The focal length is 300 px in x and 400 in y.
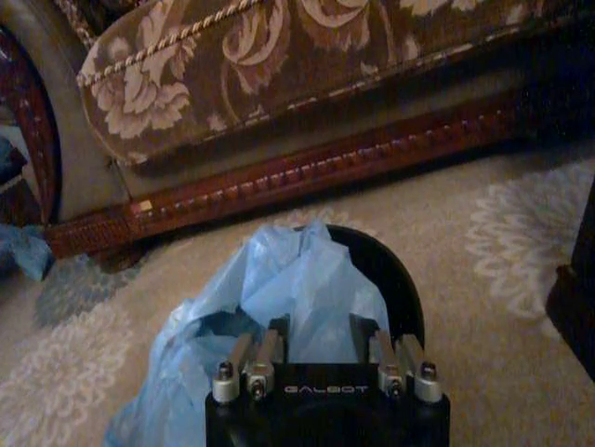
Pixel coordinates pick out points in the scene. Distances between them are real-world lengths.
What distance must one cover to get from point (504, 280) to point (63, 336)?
3.388ft

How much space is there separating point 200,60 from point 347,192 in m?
0.471

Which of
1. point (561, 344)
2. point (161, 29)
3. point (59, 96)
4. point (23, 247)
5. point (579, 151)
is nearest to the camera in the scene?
point (561, 344)

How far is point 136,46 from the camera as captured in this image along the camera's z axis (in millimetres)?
584

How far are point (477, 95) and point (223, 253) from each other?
70.0 cm

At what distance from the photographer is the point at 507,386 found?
456 mm

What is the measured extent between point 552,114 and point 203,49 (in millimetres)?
790

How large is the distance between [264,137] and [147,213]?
35.6cm

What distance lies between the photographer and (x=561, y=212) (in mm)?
646

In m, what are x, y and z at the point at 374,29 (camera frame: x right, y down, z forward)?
(0.136, -0.275, 0.552)

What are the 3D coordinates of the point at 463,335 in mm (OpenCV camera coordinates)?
(285, 139, 524)

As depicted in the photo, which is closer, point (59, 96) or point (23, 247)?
point (59, 96)

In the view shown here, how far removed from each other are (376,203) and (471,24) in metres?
0.370

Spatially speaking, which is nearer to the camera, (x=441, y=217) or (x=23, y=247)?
(x=441, y=217)

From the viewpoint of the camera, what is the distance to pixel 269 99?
0.602m

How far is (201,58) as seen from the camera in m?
0.579

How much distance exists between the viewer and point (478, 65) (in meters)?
0.668

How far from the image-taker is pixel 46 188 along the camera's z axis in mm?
763

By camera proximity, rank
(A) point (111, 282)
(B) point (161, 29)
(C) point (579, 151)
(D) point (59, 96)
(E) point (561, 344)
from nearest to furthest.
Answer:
(E) point (561, 344), (B) point (161, 29), (D) point (59, 96), (C) point (579, 151), (A) point (111, 282)

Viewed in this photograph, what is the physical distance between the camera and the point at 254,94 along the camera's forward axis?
597mm

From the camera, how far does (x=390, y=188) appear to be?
84.3 centimetres

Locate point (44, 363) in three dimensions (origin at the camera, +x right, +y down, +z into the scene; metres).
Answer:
(-0.621, 0.244, 0.727)

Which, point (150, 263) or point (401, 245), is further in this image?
point (150, 263)
